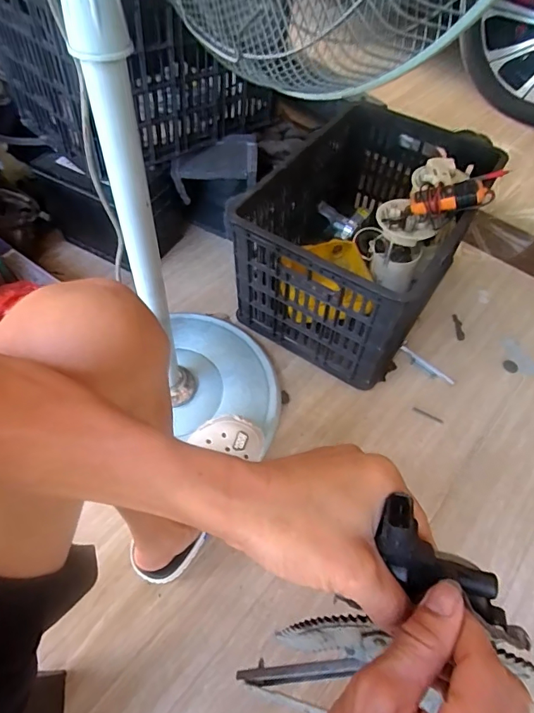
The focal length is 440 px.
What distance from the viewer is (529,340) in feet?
3.024

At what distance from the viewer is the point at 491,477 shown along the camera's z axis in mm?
747

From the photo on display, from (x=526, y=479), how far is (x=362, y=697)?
2.214 ft

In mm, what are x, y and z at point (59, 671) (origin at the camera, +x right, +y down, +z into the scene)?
(-274, 417, 580)

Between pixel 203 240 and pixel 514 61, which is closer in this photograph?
pixel 203 240

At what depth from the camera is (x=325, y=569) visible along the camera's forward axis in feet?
0.706

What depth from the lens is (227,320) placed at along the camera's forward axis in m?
0.915

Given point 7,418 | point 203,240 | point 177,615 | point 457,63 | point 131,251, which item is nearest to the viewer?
point 7,418

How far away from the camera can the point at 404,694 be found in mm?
196

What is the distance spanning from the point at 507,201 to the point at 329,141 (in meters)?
0.550

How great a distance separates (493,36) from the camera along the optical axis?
129.0 centimetres

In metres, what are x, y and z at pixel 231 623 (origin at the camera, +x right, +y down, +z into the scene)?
(-0.050, 0.378, 0.620)

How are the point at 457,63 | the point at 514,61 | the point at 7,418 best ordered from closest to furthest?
the point at 7,418 → the point at 514,61 → the point at 457,63

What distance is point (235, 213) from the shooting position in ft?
2.304

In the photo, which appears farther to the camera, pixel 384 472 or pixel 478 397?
pixel 478 397

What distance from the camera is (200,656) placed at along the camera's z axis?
594 millimetres

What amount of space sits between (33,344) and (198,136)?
0.697 m

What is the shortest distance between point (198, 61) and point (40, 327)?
25.32 inches

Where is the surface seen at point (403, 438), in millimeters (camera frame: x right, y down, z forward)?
(250, 149, 799)

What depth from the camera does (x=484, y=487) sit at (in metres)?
0.739

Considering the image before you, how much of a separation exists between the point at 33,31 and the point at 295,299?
54.9cm

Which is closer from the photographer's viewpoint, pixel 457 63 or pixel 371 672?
pixel 371 672

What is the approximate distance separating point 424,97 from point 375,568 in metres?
1.487
